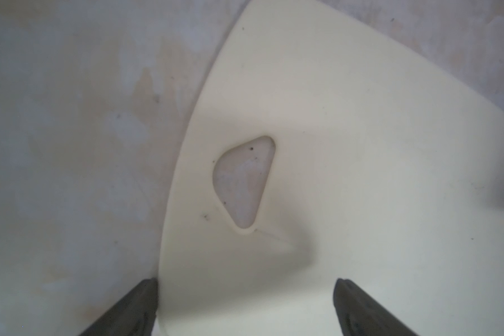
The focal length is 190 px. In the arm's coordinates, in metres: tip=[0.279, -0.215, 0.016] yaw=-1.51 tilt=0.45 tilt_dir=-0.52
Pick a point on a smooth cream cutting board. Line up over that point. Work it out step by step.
Smooth cream cutting board: at (381, 208)
Where the gripper would land: (238, 279)
Error right in the picture ≈ 0.085 m
Error up in the picture ≈ 0.029 m
Picture right, in the arm's axes = (cos(yaw), sin(yaw)) = (cos(-1.51), sin(-1.51)) = (0.061, -0.998)
Picture up, in the arm's axes = (-sin(yaw), cos(yaw)) = (0.998, 0.061)
Move = error right × picture right + error up × picture up = 0.085 × (0.061, -0.998) + 0.029 × (0.998, 0.061) = (0.034, -0.083) m
Goal = tip + move = (0.279, -0.215) + (0.034, -0.083) = (0.313, -0.298) m
Distance to move = √(0.034² + (-0.083)²) = 0.090 m
Lined up to begin with (within 0.02 m)? 0.090 ≥ 0.02, so no
